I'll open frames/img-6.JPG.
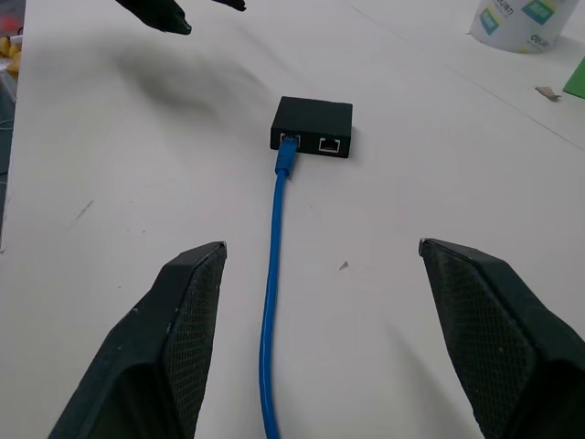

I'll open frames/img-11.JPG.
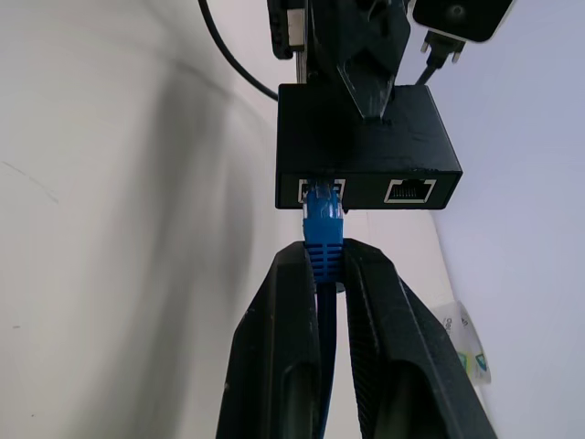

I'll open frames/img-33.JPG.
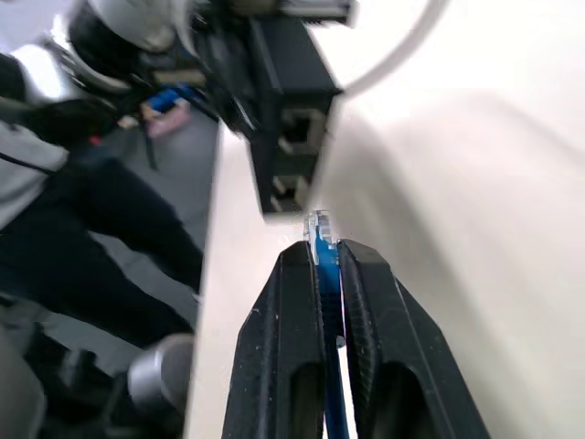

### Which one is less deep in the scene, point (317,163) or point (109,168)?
Pretty sure it's point (317,163).

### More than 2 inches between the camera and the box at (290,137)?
yes

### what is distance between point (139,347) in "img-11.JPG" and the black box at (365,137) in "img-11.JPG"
Around 4.5 inches, point to point.

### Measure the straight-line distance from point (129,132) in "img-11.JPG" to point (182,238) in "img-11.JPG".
2.3 inches

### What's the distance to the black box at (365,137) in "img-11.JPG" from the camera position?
Its depth is about 4.4 inches.

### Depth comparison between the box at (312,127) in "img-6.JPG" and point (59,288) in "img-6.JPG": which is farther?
The more distant is the box at (312,127) in "img-6.JPG".

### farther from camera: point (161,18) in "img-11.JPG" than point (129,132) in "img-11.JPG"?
yes

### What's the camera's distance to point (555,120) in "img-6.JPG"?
It's roughly 12.6 inches from the lens.

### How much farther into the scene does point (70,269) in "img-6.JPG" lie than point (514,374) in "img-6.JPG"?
About 4.7 inches further away.

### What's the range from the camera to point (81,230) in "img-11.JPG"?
Roughly 5.4 inches.

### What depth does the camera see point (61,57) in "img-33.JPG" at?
I'd estimate 9.6 inches.

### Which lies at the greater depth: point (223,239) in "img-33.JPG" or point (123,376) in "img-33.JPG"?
It's point (123,376) in "img-33.JPG".

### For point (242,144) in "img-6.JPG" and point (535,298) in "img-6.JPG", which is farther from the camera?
That's point (242,144) in "img-6.JPG".

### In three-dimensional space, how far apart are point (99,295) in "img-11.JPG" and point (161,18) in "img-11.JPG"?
That's roughly 7.7 inches.

